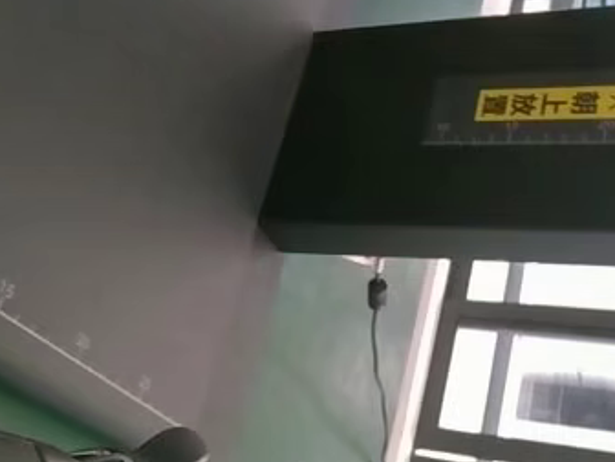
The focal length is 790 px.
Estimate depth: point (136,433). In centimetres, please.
~36.5 centimetres.
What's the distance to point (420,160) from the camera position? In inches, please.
~17.2 inches.
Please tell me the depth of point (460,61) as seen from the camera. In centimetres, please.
~46.3 centimetres.
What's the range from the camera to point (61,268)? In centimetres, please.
~31.8 centimetres.
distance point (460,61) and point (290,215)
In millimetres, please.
~132 millimetres.
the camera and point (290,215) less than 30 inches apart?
Yes.
